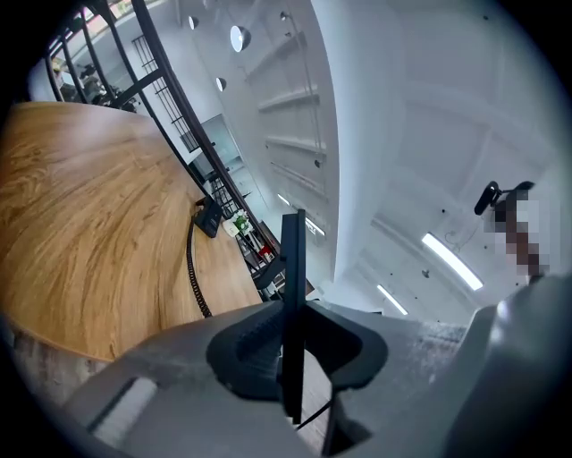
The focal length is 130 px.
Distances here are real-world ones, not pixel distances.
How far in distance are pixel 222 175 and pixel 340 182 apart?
55.85 inches

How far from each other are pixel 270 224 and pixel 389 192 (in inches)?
175.78

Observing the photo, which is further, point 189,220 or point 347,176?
point 347,176

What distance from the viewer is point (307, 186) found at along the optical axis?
4260mm

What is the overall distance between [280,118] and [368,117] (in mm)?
3344

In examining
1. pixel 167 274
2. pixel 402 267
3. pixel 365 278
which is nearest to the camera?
pixel 167 274

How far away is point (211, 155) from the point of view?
2.674 ft

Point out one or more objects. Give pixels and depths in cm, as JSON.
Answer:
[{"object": "handset", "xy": [209, 217], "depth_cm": 56.3}]

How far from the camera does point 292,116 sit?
306.8 cm

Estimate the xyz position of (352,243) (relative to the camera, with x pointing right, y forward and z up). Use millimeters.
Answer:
(1670, 3335, -319)

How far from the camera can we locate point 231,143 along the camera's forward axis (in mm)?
4600

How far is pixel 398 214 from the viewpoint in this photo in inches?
98.44

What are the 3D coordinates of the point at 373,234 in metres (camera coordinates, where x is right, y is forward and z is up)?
(2.376, 3.450, -0.092)

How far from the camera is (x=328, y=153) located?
1488 mm

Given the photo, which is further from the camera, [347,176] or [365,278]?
[365,278]

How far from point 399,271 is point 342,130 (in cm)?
396.5

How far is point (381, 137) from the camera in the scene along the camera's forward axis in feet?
5.061

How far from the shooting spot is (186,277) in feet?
0.906
